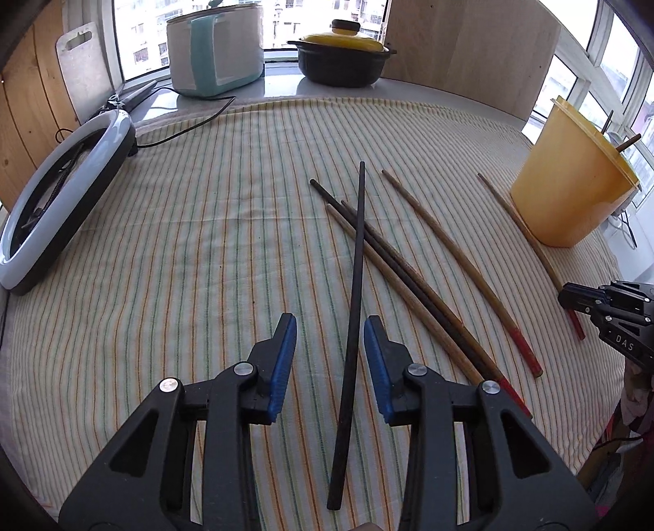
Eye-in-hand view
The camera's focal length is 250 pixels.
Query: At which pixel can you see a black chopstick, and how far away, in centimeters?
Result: 356,262, 16 centimeters
